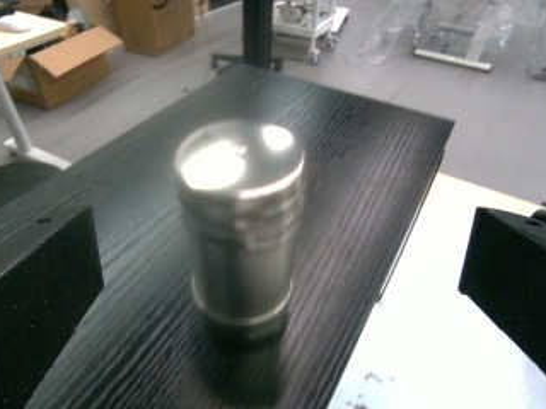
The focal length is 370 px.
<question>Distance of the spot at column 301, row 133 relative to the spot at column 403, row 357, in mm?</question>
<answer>Somewhere around 256 millimeters.</answer>
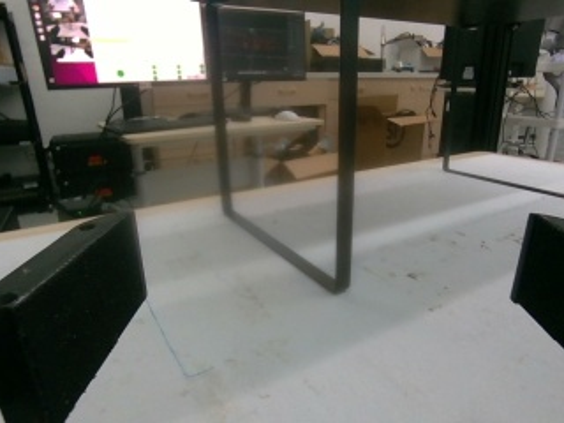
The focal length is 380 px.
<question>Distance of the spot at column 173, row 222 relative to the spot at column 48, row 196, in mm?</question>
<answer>Somewhere around 2384 millimeters.</answer>
